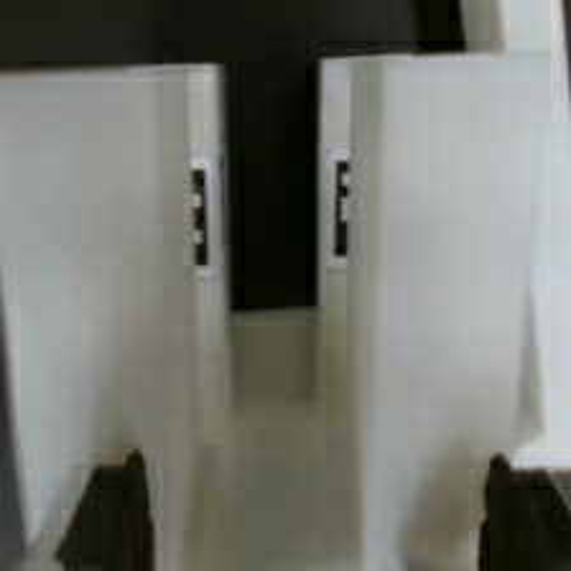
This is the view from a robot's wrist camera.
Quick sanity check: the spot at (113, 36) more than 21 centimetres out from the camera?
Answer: no
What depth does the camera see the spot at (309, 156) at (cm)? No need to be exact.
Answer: approx. 17 centimetres
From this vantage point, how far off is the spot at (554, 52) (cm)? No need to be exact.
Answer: approx. 14 centimetres
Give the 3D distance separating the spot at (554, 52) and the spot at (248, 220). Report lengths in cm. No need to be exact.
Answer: approx. 12 centimetres
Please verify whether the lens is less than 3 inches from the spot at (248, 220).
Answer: no
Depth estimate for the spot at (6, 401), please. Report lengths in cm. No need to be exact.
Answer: approx. 18 centimetres
